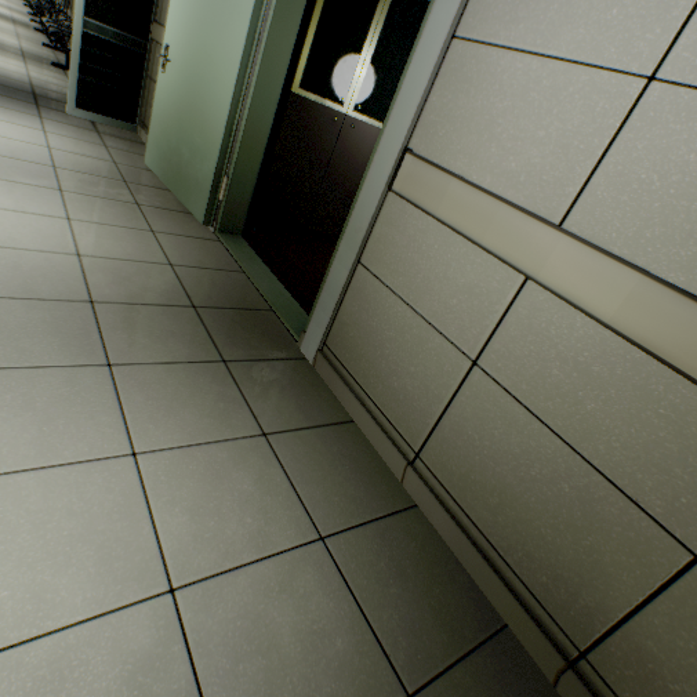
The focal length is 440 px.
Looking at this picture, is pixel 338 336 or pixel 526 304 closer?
pixel 526 304

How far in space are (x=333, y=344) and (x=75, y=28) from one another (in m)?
4.69

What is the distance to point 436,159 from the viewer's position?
1760mm

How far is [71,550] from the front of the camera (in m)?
1.21

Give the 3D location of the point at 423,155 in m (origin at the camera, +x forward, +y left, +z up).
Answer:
(1.82, -0.31, 0.81)

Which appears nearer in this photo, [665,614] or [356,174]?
[665,614]

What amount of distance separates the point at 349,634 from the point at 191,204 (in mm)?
3291

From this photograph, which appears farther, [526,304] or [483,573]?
[483,573]

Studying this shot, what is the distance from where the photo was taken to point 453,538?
5.59 ft

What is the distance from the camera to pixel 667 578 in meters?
1.18

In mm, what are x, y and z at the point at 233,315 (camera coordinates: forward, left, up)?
(2555, 663, 196)

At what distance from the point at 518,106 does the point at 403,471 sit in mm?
1454

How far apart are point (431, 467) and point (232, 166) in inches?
103

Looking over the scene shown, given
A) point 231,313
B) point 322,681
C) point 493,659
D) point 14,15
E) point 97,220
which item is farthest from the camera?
point 14,15

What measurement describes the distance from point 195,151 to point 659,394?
3499mm

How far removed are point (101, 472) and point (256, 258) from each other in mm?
2164

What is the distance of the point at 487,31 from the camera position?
1.57m

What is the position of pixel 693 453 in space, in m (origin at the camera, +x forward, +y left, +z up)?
(1.13, -0.88, -0.27)

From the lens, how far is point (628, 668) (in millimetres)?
1263

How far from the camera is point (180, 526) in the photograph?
1383 mm

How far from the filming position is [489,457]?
1598mm

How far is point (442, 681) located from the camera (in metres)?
1.30

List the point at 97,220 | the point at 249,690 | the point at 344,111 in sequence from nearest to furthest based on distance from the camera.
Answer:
the point at 249,690, the point at 97,220, the point at 344,111
